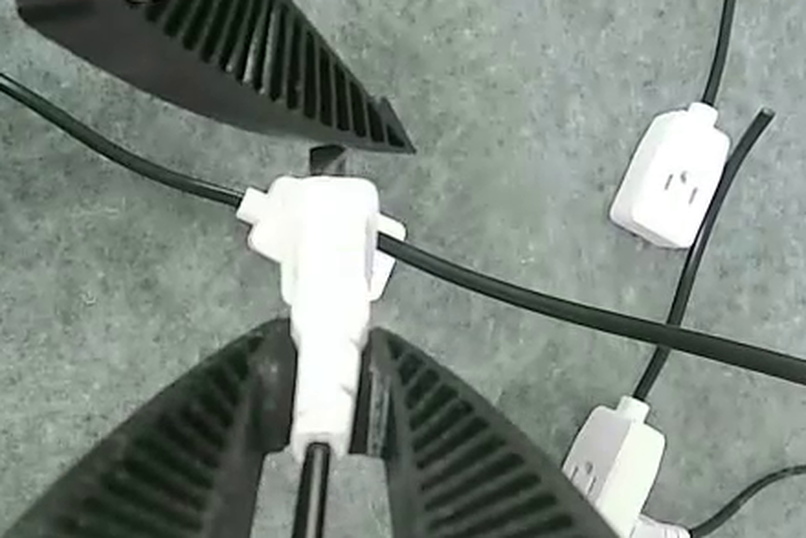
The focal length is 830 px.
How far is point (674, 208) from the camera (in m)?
0.323
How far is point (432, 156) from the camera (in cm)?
31.5
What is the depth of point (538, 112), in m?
0.327
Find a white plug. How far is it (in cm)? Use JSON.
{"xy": [678, 164], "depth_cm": 32.3}
